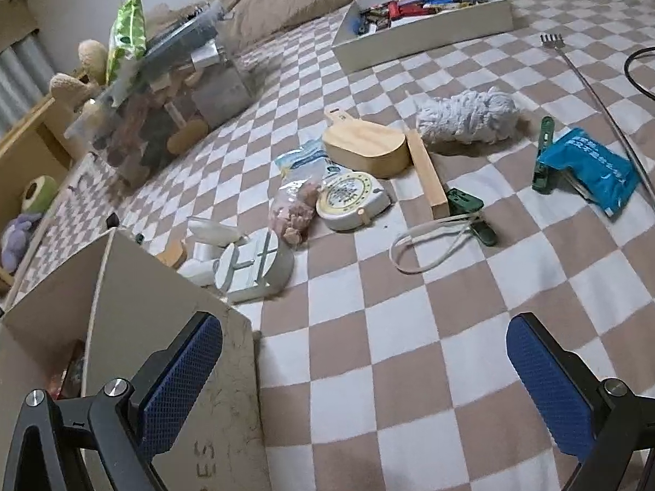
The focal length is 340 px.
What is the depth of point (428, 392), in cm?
15.0
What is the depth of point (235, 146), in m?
0.461
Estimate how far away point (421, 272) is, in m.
0.205
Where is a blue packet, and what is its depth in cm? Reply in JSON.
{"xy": [610, 179], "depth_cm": 17.2}
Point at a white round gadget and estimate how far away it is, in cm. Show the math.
Pixel: (352, 198)
Edge pixels: (325, 221), (376, 180)
Size in the image = √((376 − 325)² + (221 − 180)²) = 65 px
Actual size ≈ 5.1 cm
Distance = focal length × actual size ÷ size in the image = 340 × 5.1 ÷ 65 = 26.7 cm
